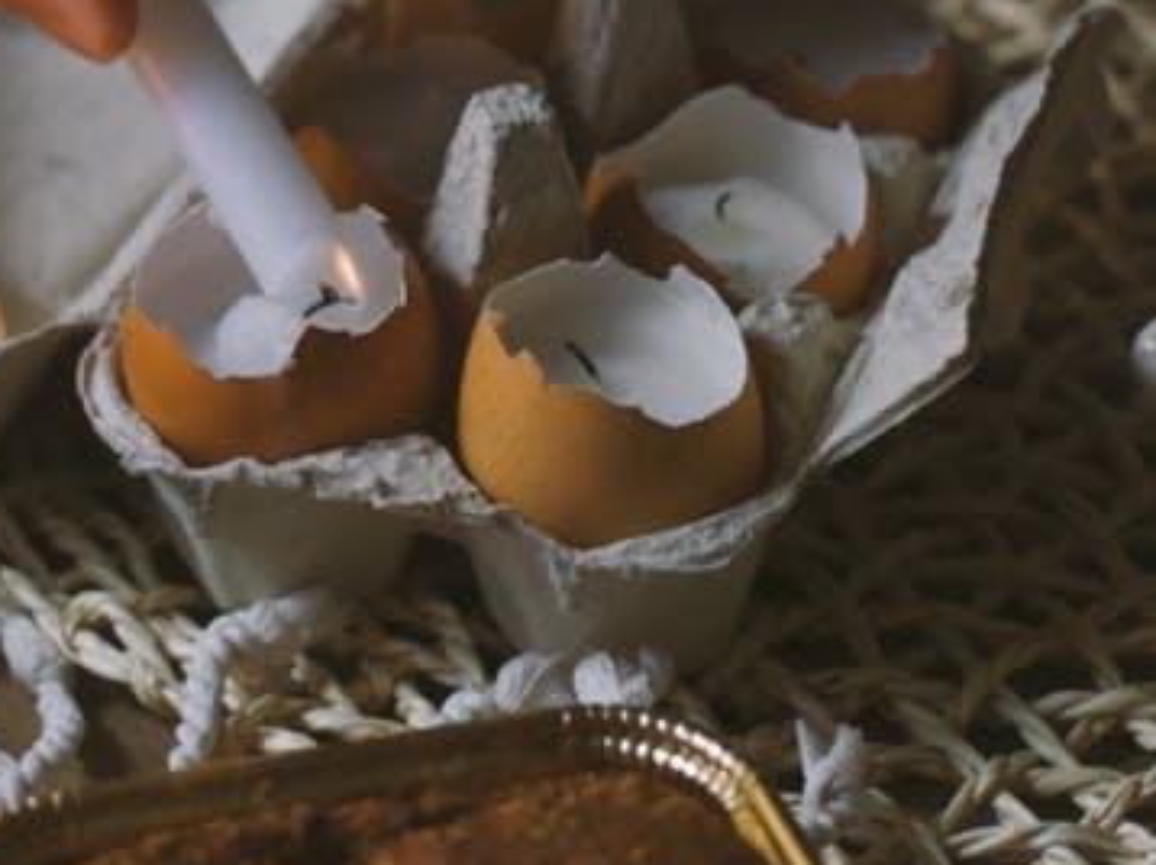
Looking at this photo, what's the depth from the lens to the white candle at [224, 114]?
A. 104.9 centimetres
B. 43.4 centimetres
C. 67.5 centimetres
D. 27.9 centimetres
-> C. 67.5 centimetres
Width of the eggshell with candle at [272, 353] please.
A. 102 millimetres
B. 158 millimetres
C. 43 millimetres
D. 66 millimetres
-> C. 43 millimetres
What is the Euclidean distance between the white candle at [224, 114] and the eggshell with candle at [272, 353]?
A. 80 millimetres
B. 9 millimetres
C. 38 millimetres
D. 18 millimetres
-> C. 38 millimetres
